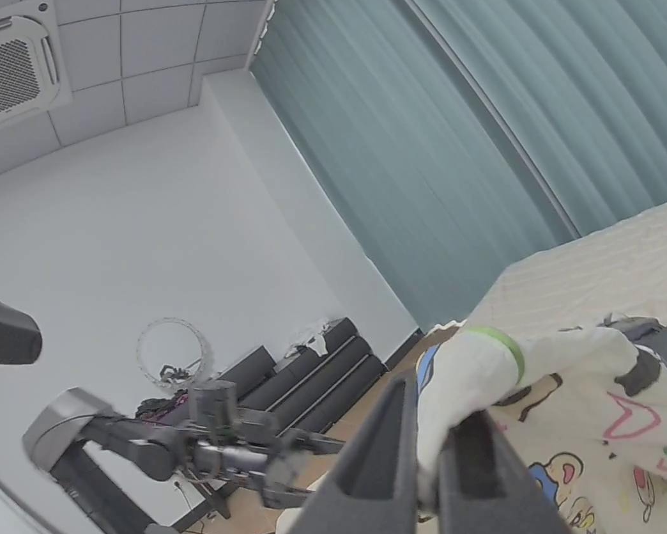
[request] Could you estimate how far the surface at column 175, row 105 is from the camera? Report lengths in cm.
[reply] About 280.5 cm
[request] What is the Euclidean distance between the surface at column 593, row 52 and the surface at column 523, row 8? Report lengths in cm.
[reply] About 37.2 cm
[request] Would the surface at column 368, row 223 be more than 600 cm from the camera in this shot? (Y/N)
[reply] N
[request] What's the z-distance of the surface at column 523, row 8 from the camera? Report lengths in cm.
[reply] About 98.1 cm
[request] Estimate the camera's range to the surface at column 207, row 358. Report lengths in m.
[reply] About 2.502 m
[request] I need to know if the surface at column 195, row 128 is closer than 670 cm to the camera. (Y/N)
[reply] Y
